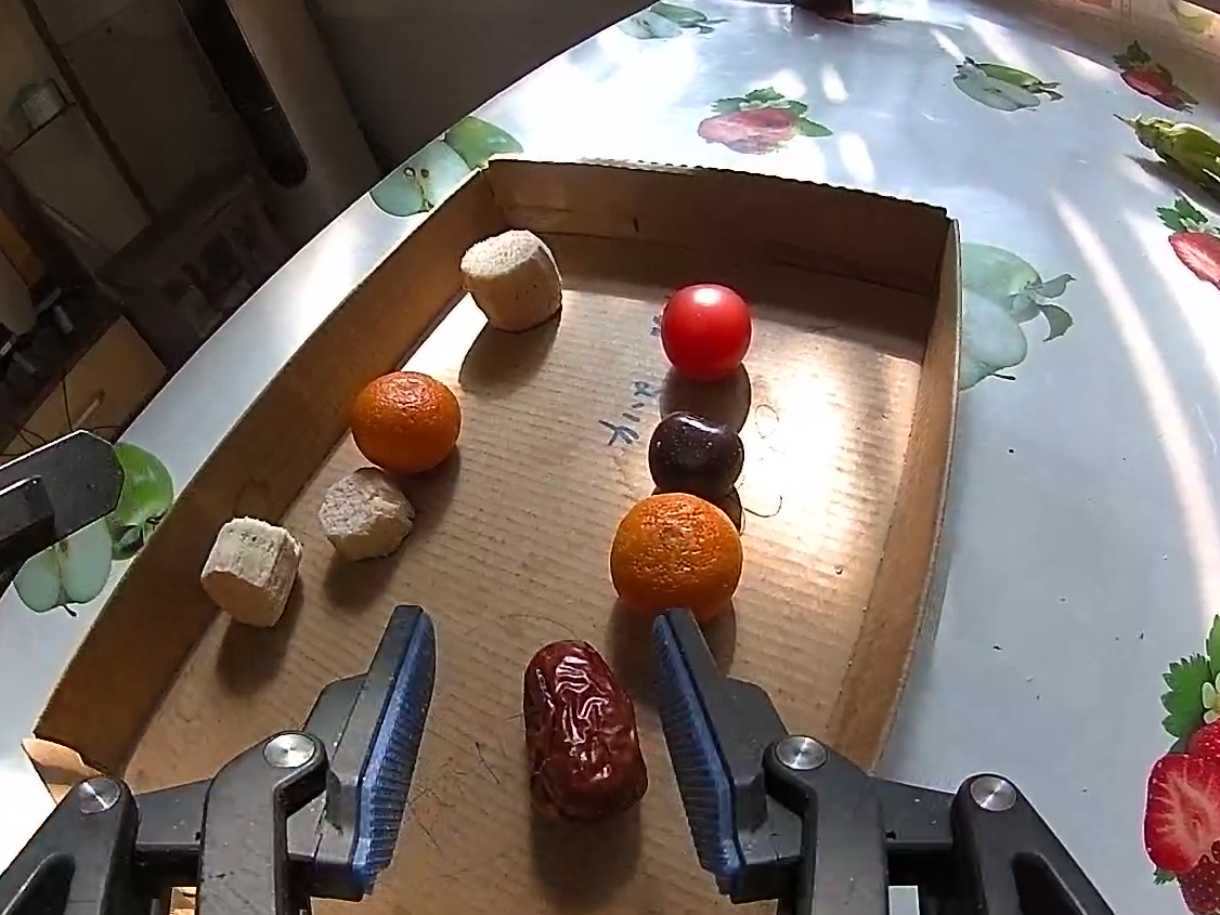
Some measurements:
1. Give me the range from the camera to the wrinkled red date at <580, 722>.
Its depth is about 13 centimeters.
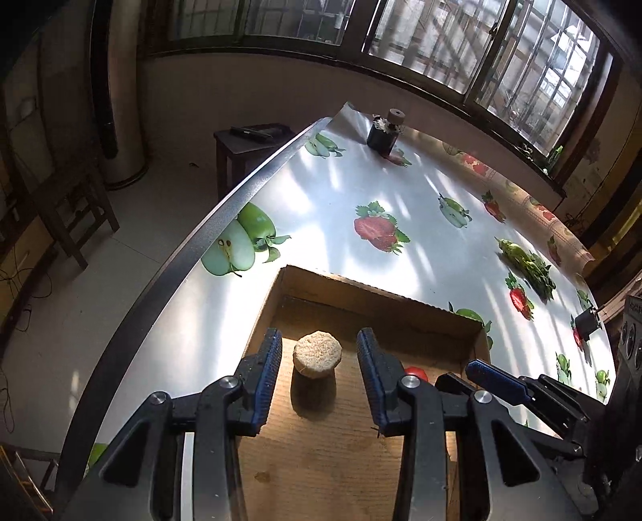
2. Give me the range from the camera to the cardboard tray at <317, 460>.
Its depth is about 14 centimeters.
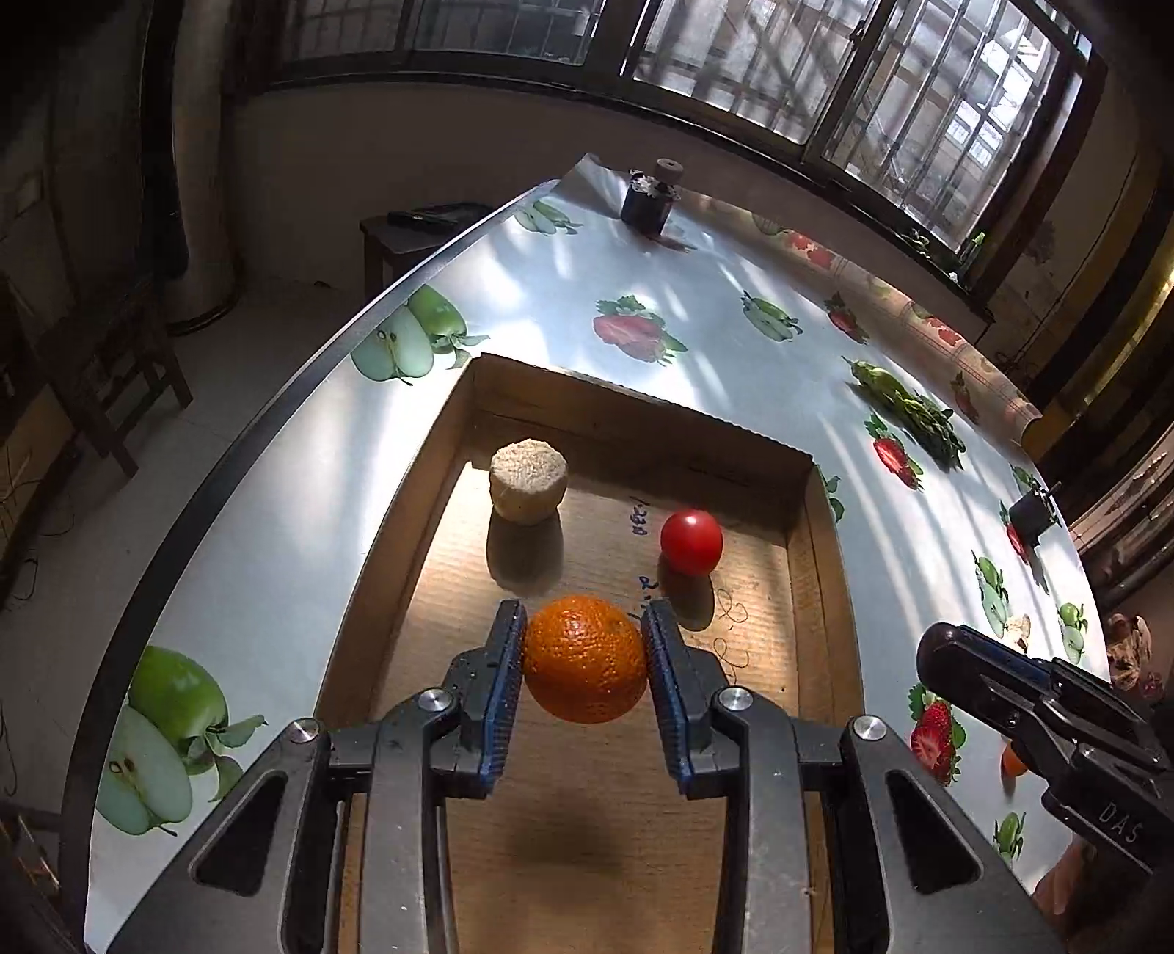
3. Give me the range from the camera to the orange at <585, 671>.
Its depth is about 10 centimeters.
